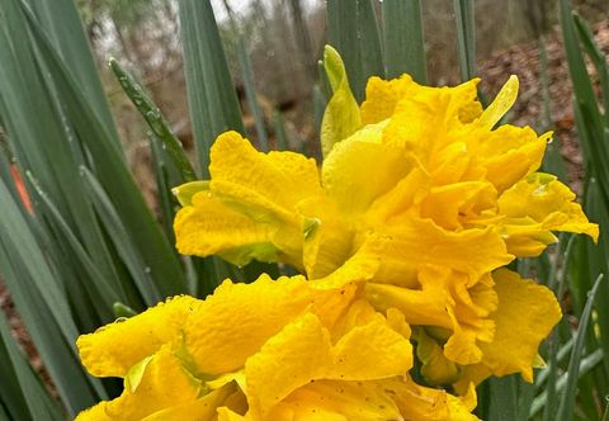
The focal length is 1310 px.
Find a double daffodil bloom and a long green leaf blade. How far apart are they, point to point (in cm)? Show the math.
Double daffodil bloom: pixel (404, 218), depth ≈ 27.7 cm
Long green leaf blade: pixel (154, 121), depth ≈ 33.1 cm
Gap in the image plane ≈ 6.4 cm
Depth gap = 33.1 - 27.7 = 5.4 cm
Total distance = √(gap in the image plane² + depth gap²) = √(6.4² + 5.4²) = 8.4 cm
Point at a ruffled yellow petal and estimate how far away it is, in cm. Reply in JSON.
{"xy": [258, 317], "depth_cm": 26.6}
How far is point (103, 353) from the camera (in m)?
0.275
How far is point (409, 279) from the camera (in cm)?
27.7
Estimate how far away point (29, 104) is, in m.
0.372
